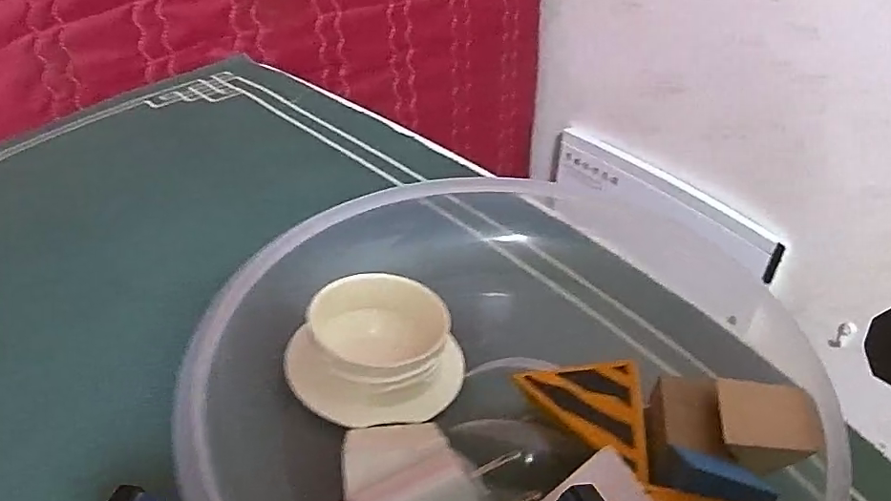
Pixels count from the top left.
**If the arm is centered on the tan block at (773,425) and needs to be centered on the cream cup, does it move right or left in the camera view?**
Left

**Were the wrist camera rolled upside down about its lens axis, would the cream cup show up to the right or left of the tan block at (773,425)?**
Right

